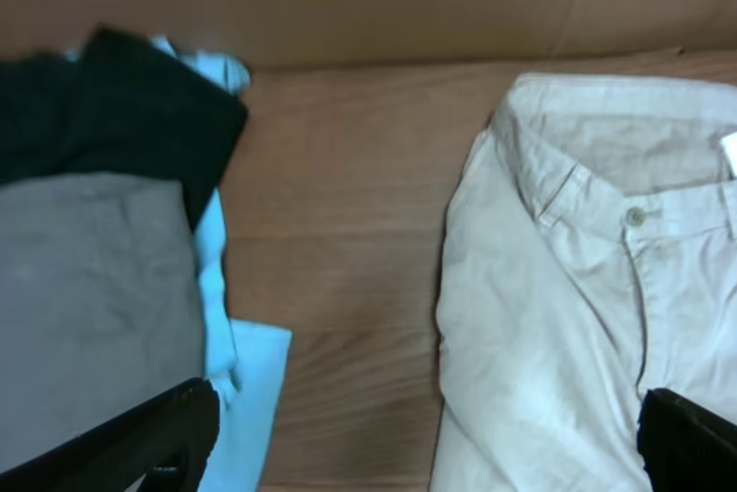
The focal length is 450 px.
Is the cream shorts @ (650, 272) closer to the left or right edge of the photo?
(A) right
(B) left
(A) right
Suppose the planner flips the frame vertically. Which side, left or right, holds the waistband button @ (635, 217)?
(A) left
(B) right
(B) right
